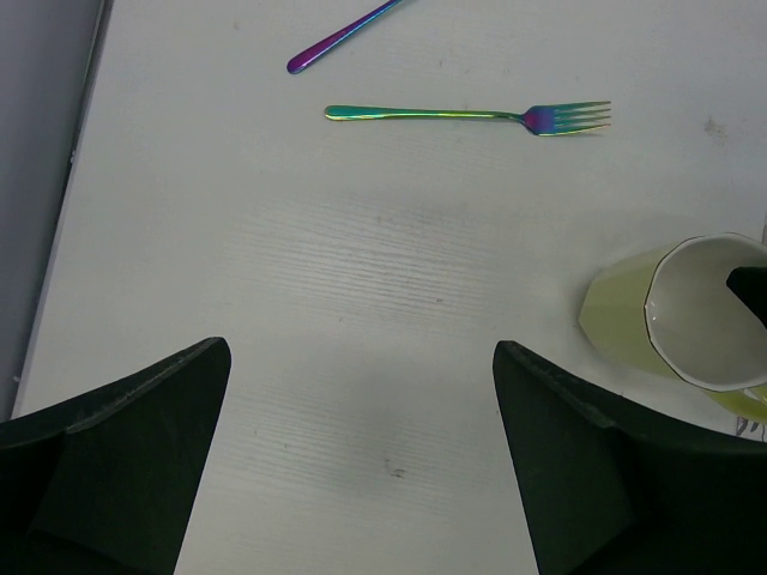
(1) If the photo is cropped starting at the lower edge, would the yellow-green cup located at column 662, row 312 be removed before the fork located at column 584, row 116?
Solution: yes
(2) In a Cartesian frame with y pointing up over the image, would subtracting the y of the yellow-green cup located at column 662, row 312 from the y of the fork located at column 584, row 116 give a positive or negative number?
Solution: positive
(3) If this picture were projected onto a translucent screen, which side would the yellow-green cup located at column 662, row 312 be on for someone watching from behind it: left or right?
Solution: left
